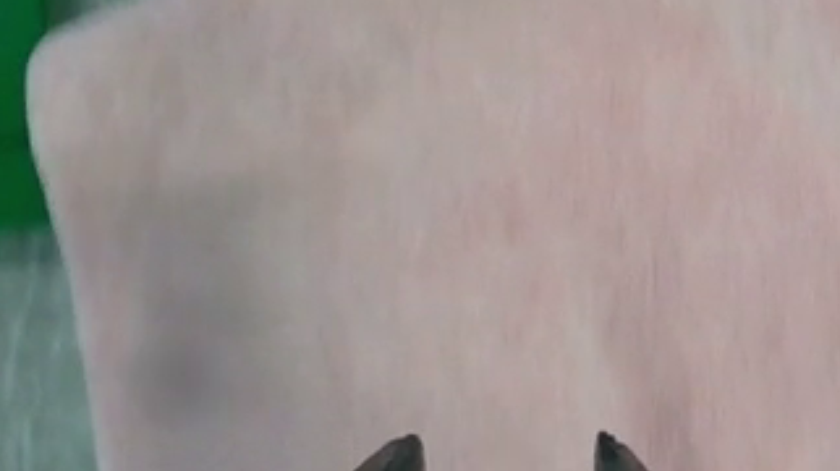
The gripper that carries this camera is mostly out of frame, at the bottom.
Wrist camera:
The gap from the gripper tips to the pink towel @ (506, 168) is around 15.9cm.
